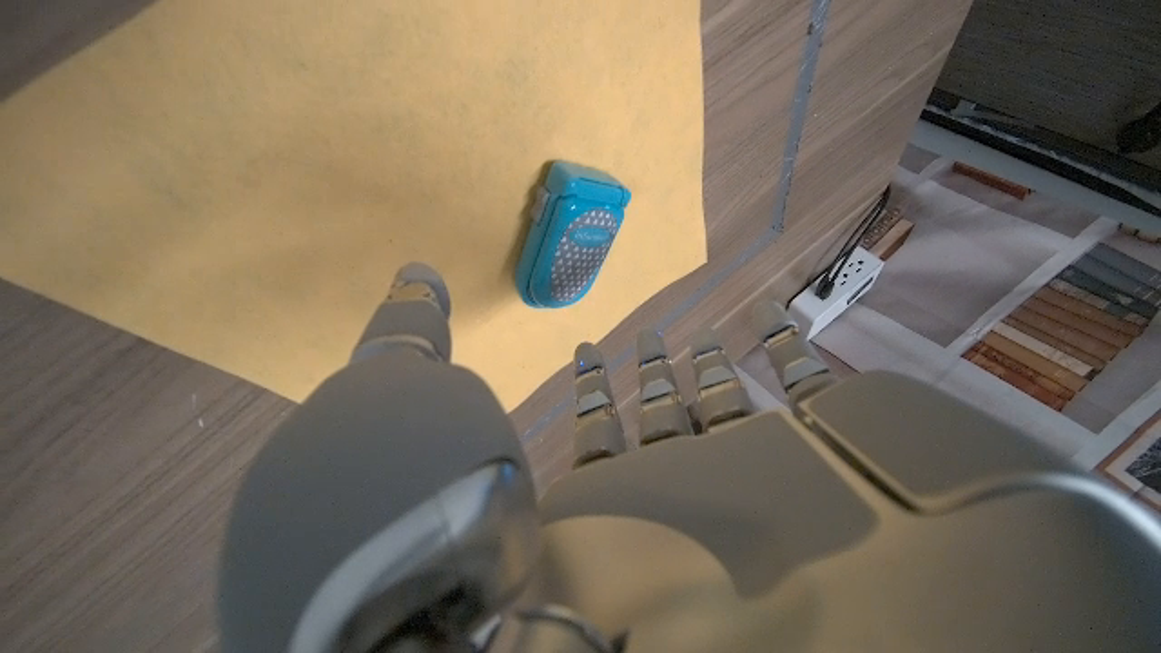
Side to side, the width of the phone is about 55 millimeters.
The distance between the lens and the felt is 169 millimeters.
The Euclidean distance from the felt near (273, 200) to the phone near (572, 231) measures 144 millimeters.
